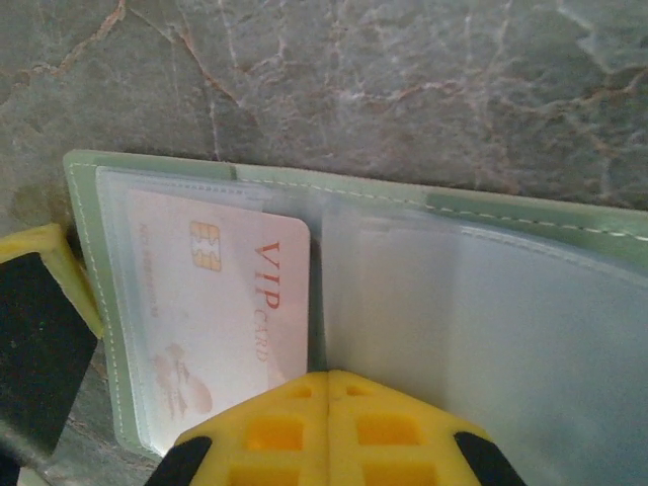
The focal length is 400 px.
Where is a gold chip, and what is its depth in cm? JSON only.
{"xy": [205, 246], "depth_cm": 10.1}
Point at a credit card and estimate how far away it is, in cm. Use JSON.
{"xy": [218, 305], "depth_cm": 10.4}
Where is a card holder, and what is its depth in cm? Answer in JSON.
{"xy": [354, 182], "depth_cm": 7.9}
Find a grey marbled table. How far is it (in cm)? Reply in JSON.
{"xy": [405, 82], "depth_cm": 7.0}
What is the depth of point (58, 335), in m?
0.110
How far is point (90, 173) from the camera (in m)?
0.118
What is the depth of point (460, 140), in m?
0.068
